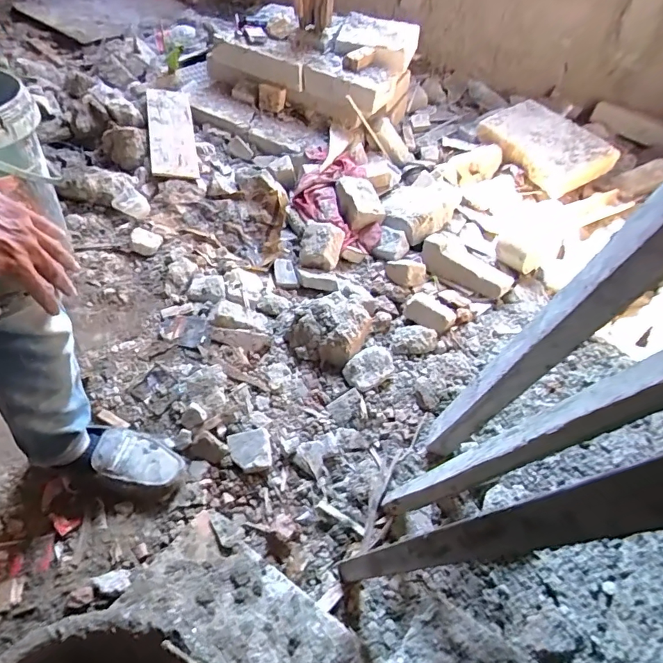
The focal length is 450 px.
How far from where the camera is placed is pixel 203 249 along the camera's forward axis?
1.180m

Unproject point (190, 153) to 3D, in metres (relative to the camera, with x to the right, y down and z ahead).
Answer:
(-0.431, -0.543, 1.361)

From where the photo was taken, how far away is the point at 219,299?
104.2 centimetres

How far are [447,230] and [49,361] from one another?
1.112m

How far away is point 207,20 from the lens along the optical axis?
6.061ft

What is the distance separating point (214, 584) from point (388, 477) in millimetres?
339

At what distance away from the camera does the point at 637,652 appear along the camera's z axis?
559mm

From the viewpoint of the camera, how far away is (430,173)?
58.91 inches

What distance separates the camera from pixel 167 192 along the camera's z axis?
1266 mm

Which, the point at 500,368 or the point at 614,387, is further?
the point at 500,368

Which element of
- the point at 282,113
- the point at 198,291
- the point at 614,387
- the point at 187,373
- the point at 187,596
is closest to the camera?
the point at 614,387

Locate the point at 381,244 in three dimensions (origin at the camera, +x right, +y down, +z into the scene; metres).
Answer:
(0.142, -0.250, 1.280)

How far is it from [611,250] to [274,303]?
755 millimetres

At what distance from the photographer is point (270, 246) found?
4.034 ft

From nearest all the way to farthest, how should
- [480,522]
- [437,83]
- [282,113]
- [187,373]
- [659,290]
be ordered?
[480,522]
[187,373]
[659,290]
[282,113]
[437,83]

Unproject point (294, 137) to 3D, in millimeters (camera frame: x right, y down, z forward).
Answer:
(-123, -641, 1481)

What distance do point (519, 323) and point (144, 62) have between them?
64.25 inches

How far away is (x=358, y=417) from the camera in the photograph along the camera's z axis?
0.911m

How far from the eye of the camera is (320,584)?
0.706 metres

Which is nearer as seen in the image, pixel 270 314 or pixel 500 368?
pixel 500 368

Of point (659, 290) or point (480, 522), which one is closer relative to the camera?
point (480, 522)

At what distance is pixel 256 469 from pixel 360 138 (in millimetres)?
1172

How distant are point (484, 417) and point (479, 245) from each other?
0.777 metres
